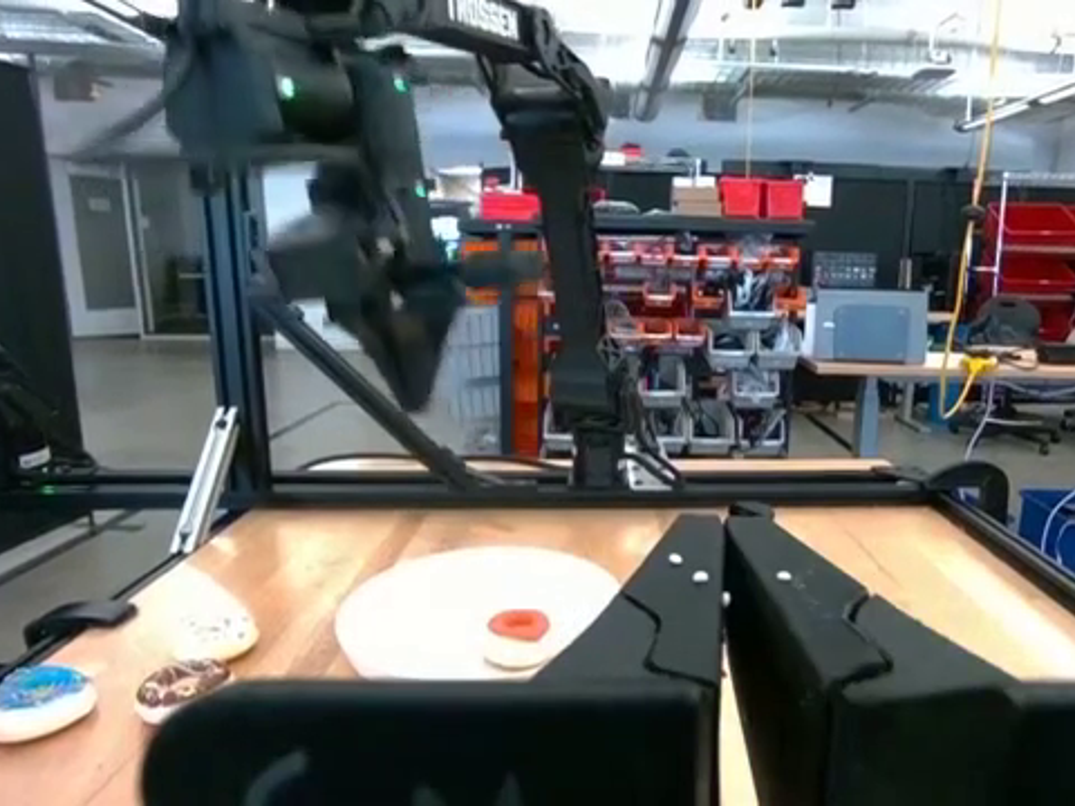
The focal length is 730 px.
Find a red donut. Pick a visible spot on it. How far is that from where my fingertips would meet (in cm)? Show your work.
Where the fingertips would meet: at (719, 529), depth ≈ 10.9 cm
Red donut: at (516, 632), depth ≈ 47.4 cm
Ahead = object depth - fingertip depth = 47.4 - 10.9 = 36.5 cm
Right of the fingertips ≈ -9.7 cm
Down from the fingertips ≈ 13.0 cm
Total distance = √(ahead² + right² + down²) = √(36.5² + (-9.7)² + 13.0²) = 39.9 cm
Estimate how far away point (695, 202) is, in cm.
251.7
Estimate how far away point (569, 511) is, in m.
0.77
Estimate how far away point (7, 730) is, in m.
0.38
